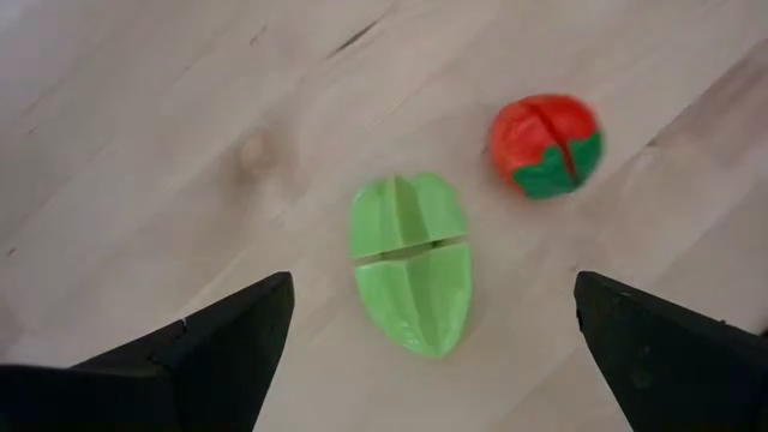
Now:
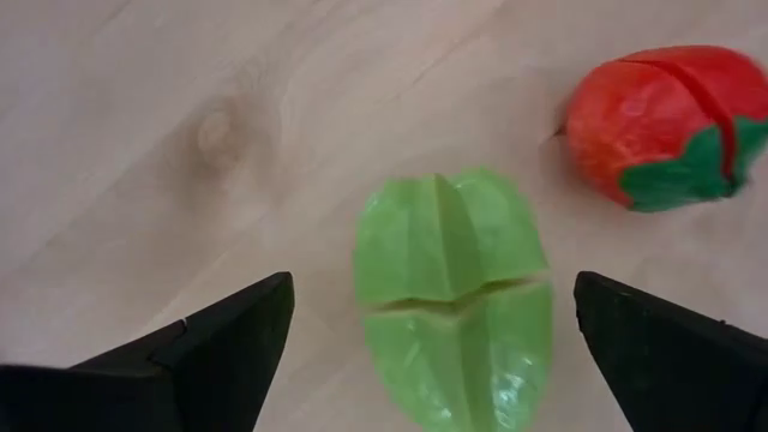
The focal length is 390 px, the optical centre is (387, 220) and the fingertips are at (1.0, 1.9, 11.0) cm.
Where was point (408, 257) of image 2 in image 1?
[380, 228]
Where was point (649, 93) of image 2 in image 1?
[524, 125]
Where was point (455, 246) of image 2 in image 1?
[407, 219]
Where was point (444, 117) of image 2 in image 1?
[409, 138]
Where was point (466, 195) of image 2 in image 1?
[417, 188]
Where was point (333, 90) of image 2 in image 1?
[334, 121]
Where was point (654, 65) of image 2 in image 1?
[528, 108]
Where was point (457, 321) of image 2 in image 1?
[407, 265]
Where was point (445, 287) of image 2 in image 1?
[399, 243]
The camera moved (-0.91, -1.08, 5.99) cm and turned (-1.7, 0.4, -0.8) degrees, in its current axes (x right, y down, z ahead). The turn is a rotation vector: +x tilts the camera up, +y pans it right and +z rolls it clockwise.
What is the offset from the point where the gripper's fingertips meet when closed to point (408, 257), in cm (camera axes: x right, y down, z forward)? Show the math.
Same point in image 1: (380, 228)
Lens distortion: small
Corrected for the turn = (380, 228) rotated by (1.7, -0.4, 0.8) degrees = (377, 216)
Parallax in y = 216 − 257 = -41 px
Pixels from centre = 216 − 220 = -4 px
Depth = (focal length × move down − pixels from centre × move ahead) / parallax = (390 × (-1.08) − (-4) × 5.99) / (-41) = (-421.2 − (-23.96)) / (-41) = -397.24 / (-41) = 9.7 cm
Right of the camera = (x − centre x) × depth / focal length = (408 − 387) × 9.7 / 390 = 0.5 cm
Down from the camera = (y − centre y) × depth / focal length = (257 − 220) × 9.7 / 390 = 0.9 cm
From the fingertips = (right, down, depth) − fingertips = (0.5, 0.9, 9.7) − (1.0, 1.9, 11.0) = (-0.5, -1.0, -1.3) cm
If I closed now, would that point be between the fingertips? maybe
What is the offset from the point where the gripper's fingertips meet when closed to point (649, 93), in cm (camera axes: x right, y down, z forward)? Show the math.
Same point in image 1: (524, 125)
Lens distortion: small
Corrected for the turn = (524, 125) rotated by (1.7, -0.4, 0.8) degrees = (523, 115)
Parallax in x = 523 − 649 = -126 px
Pixels from centre = 523 − 387 = 136 px
Depth = (focal length × move right − pixels from centre × move ahead) / parallax = (390 × (-0.91) − 136 × 5.99) / (-126) = (-354.9 − 814.64) / (-126) = -1169.54 / (-126) = 9.3 cm
Right of the camera = (x − centre x) × depth / focal length = (649 − 387) × 9.3 / 390 = 6.2 cm
Down from the camera = (y − centre y) × depth / focal length = (93 − 220) × 9.3 / 390 = -3.0 cm
From the fingertips = (right, down, depth) − fingertips = (6.2, -3.0, 9.3) − (1.0, 1.9, 11.0) = (5.2, -4.9, -1.7) cm
If I closed now, would that point be between the fingertips? no
